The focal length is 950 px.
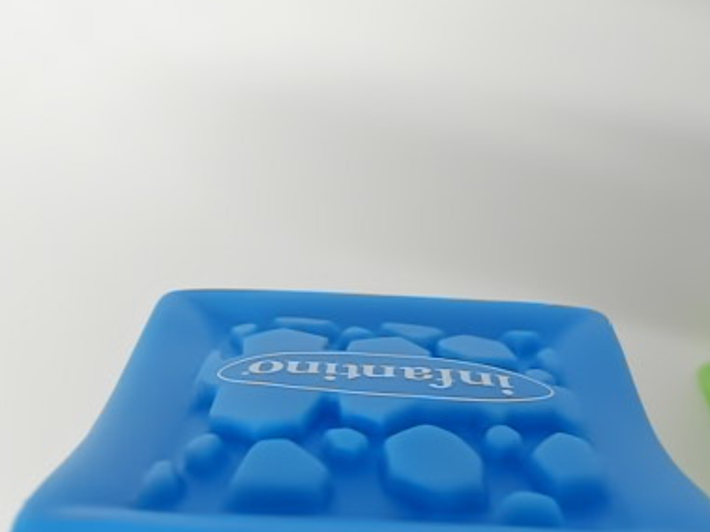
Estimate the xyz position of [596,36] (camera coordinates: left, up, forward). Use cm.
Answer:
(-6.7, 6.4, 26.2)

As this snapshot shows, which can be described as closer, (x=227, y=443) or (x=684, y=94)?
(x=227, y=443)

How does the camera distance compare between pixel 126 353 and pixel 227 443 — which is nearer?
pixel 227 443

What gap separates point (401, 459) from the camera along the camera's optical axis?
78 mm

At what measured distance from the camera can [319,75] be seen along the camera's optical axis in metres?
0.268

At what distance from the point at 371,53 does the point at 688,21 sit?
0.288 feet

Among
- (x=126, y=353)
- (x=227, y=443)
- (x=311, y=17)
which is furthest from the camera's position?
(x=126, y=353)

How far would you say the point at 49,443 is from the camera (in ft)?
0.991

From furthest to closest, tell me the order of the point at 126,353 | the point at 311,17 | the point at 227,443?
the point at 126,353, the point at 311,17, the point at 227,443

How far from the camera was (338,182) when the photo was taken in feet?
0.906

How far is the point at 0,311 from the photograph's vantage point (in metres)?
0.291

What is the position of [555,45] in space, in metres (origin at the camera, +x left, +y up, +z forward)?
(-0.056, 0.061, 0.263)

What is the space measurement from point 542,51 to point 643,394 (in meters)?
0.109

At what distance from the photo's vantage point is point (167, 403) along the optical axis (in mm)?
89

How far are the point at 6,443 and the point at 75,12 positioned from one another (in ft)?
0.442

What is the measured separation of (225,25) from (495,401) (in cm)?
20.0

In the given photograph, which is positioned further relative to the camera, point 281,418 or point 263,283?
point 263,283

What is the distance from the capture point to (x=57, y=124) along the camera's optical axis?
27.5 centimetres

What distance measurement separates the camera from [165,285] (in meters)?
0.287

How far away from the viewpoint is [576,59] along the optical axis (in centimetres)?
26.4

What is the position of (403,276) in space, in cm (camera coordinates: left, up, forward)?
(-1.5, -0.3, 28.3)

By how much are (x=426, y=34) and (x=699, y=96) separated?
0.079 m

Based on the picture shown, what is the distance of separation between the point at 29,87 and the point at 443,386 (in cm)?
21.6
